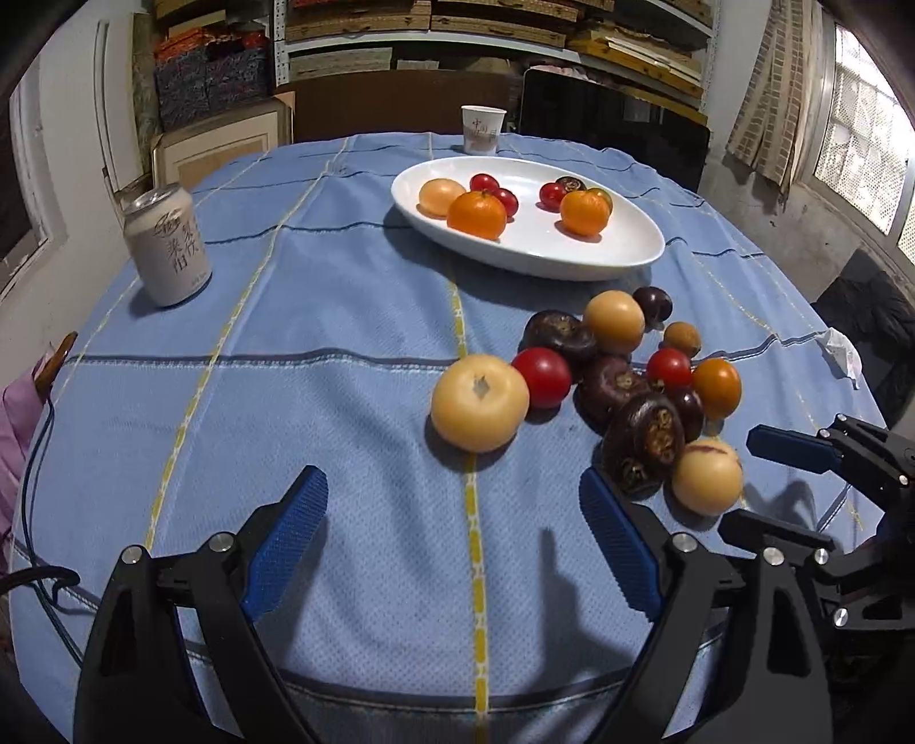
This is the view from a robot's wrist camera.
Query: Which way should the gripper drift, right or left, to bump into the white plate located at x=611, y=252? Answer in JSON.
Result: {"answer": "right"}
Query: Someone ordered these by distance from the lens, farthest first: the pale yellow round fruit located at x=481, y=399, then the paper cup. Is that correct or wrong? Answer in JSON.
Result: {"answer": "wrong"}
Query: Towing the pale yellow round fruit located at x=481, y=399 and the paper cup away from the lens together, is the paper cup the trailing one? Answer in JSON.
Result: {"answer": "no"}
